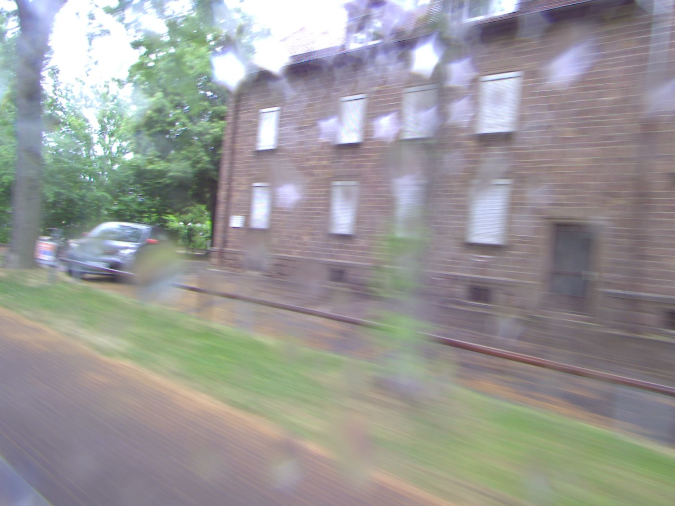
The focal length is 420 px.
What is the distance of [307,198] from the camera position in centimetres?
1669

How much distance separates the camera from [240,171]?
1904 cm

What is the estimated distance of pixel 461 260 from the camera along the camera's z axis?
12841 mm

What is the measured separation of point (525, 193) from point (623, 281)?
3408 mm

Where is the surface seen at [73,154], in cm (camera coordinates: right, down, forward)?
(-1230, -441, 2051)

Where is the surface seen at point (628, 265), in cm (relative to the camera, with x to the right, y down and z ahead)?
(750, 31, 1024)

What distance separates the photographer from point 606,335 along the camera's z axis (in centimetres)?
999

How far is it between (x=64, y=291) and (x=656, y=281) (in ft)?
43.2

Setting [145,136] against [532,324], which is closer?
[532,324]

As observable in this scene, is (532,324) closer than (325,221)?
Yes

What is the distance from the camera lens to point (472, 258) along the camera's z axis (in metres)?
12.5

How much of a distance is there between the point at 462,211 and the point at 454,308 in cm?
292

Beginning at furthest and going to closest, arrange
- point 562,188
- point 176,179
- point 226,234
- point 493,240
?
point 176,179 → point 226,234 → point 493,240 → point 562,188

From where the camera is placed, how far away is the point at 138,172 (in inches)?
917

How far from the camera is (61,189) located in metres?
19.3

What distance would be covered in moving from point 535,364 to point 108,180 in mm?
23176

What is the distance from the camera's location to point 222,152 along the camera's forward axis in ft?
78.5

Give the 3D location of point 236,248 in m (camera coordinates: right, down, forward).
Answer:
(-4.48, -0.19, 18.91)

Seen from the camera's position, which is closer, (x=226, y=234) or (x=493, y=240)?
(x=493, y=240)

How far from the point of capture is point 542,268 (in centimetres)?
1143

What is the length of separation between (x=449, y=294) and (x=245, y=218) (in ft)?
32.3

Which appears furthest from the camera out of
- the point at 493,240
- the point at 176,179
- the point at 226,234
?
the point at 176,179

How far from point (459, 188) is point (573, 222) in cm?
347
